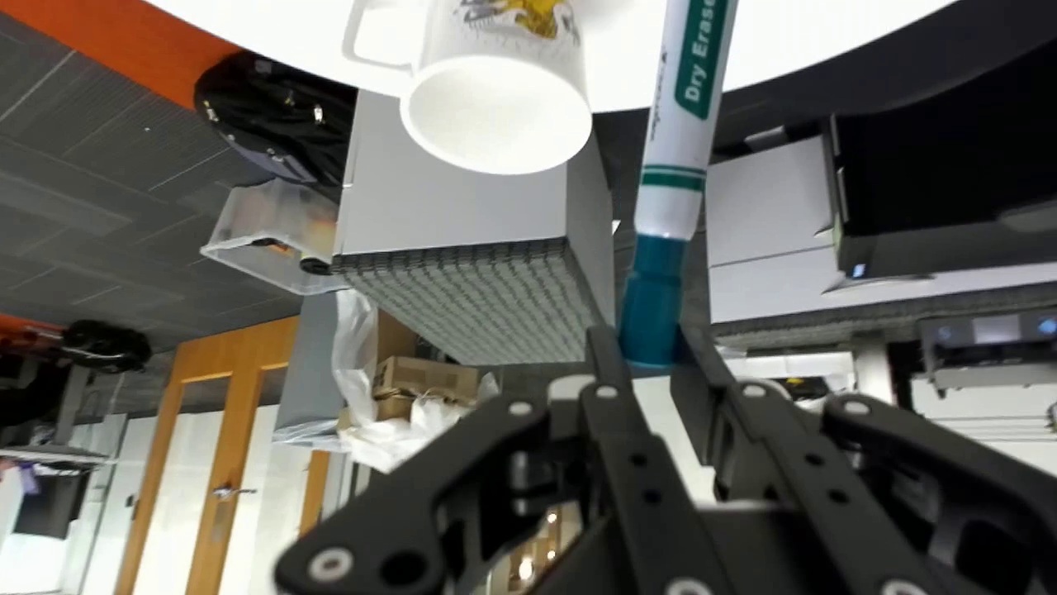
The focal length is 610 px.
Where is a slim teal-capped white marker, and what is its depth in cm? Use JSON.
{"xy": [673, 228], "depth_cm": 15.7}
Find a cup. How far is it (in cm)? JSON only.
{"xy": [493, 97], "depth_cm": 31.8}
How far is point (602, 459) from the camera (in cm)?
9.8
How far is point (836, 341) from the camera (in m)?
1.53
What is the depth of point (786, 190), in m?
1.60
